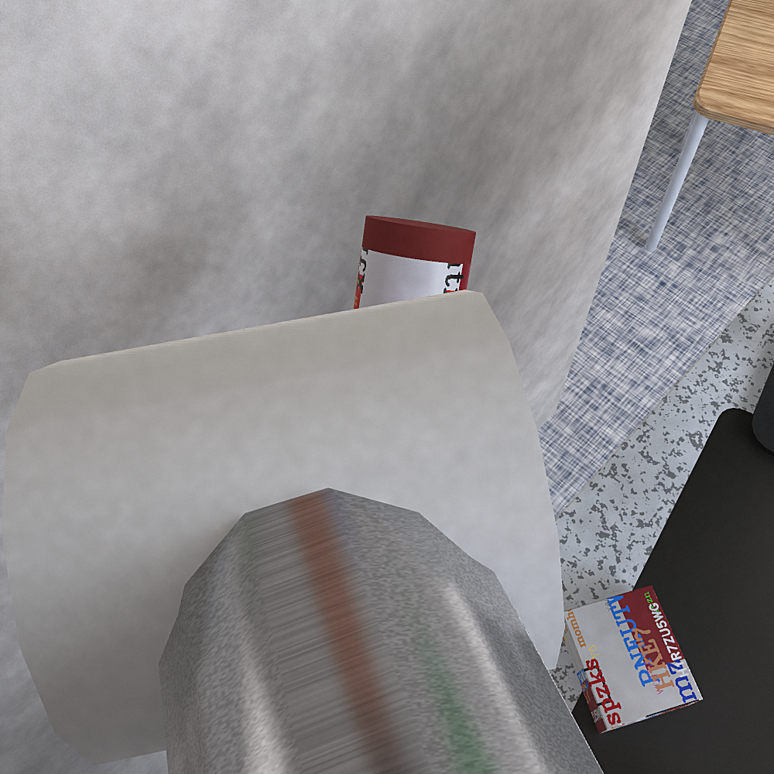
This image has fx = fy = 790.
**For this image, determine the depth of the box at pixel <628, 659>.**
Around 57.5 centimeters.

**How much distance separates the camera from the point at <583, 659>?**
Around 57.6 centimeters.

**When you look at this photo, can you tell me which of the two, the point at <703, 344> or the point at <636, 677>, is positioned farther away from the camera that took it?**
The point at <703, 344>.

